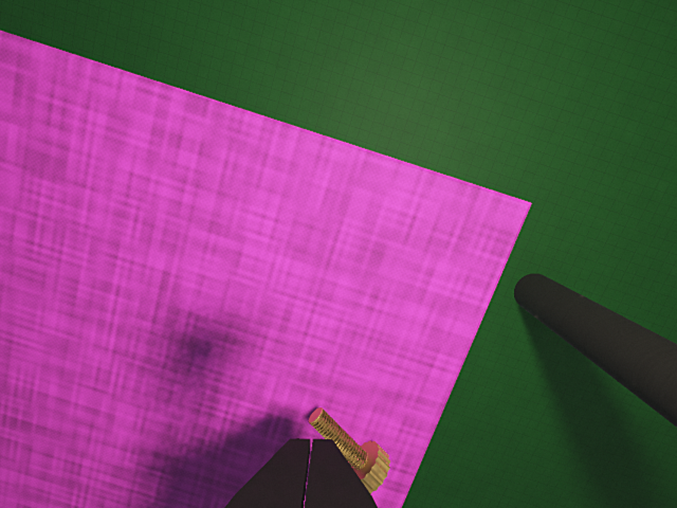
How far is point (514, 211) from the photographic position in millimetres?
204

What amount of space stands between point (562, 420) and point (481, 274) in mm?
963

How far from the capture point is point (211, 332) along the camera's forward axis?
0.228 metres

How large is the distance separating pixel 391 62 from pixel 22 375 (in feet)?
2.624

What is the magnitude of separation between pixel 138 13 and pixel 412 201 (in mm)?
899

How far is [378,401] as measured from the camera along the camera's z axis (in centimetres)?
23.2

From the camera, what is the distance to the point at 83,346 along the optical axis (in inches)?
9.24

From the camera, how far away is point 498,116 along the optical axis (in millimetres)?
793

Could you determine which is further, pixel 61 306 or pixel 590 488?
pixel 590 488

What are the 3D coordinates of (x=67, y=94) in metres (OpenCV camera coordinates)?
(-0.152, -0.089, 0.204)

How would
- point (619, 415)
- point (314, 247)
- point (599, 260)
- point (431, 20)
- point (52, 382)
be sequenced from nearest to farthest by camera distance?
point (314, 247) → point (52, 382) → point (431, 20) → point (599, 260) → point (619, 415)

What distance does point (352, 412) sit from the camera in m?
0.234

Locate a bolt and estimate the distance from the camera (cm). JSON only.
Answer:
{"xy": [361, 459], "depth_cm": 22.0}

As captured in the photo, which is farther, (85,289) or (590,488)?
(590,488)

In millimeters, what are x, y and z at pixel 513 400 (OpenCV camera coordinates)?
(446, 374, 926)

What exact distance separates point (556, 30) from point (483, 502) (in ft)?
3.827

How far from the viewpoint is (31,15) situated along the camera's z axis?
0.800 metres

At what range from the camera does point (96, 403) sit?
24.3 centimetres
